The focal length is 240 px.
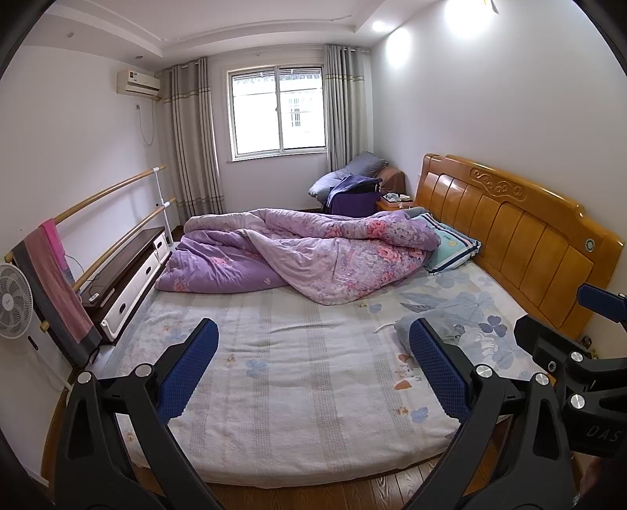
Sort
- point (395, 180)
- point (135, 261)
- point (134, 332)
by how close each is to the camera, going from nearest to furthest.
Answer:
point (134, 332)
point (135, 261)
point (395, 180)

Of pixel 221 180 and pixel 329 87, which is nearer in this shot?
pixel 329 87

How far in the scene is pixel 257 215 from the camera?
1.835 meters

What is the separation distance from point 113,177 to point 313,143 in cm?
283.6

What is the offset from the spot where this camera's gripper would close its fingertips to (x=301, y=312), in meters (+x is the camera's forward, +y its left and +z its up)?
(0.970, 0.057, -0.243)

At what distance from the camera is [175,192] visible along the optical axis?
3241mm

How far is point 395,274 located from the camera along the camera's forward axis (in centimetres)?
119.1

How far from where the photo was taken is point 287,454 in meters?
0.519

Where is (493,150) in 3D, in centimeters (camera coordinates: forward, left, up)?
(114.3, -118.5, 67.3)

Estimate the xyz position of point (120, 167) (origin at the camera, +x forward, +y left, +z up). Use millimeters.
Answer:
(1956, 2210, 981)

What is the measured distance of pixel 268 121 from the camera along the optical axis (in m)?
3.166

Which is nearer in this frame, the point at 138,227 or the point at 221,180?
the point at 138,227

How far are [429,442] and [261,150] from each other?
3774mm

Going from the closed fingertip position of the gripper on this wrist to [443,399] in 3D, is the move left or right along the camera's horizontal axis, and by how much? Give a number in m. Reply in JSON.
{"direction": "right", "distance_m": 0.054}

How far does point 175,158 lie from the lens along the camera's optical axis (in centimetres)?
300.5

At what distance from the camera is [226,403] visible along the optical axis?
0.668 m

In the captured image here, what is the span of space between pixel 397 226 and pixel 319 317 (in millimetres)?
640

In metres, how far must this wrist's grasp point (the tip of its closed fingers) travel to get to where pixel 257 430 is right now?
0.718

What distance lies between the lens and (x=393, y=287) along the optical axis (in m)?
1.223

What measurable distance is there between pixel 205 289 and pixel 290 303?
0.482 m

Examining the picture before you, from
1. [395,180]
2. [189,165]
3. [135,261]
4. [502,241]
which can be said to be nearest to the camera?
[502,241]

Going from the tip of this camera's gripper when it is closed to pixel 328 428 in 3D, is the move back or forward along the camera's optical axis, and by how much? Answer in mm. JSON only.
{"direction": "forward", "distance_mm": 468}

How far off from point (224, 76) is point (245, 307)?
3.334m

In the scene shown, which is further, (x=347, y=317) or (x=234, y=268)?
(x=234, y=268)

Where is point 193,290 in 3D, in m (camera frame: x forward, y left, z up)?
(1.212, 0.670, -0.209)

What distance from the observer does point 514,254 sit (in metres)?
0.974

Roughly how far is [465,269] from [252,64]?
3.620m
